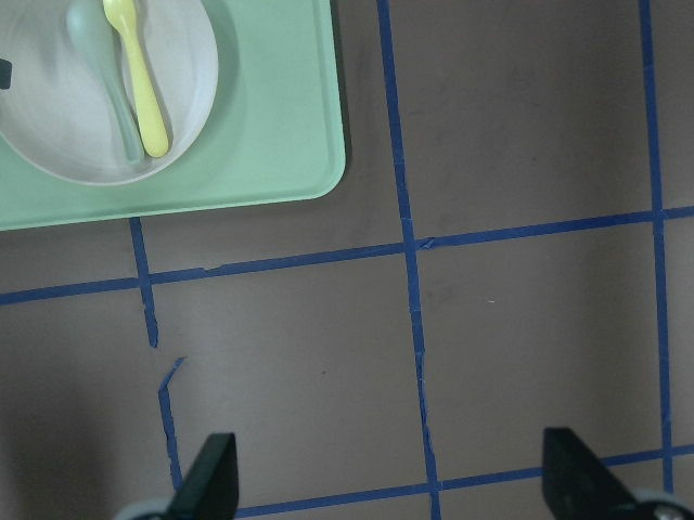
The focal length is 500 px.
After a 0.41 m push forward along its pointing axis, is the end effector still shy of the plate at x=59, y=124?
No
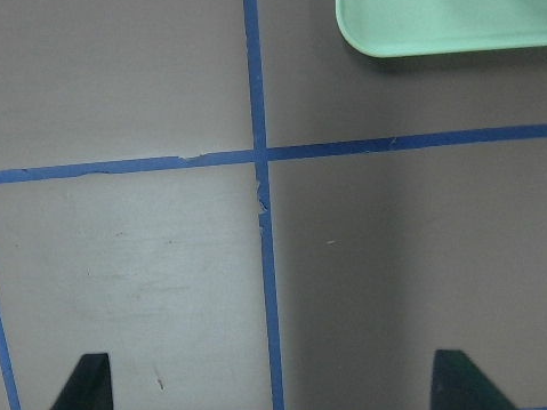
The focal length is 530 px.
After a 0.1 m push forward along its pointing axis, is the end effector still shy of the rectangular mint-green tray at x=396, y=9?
Yes
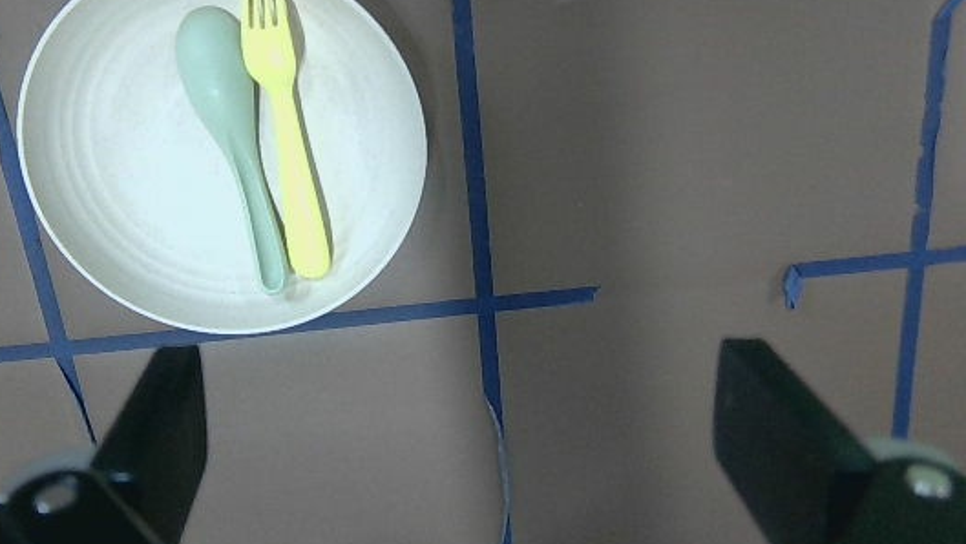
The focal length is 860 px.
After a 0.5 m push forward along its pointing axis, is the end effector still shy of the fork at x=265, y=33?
No
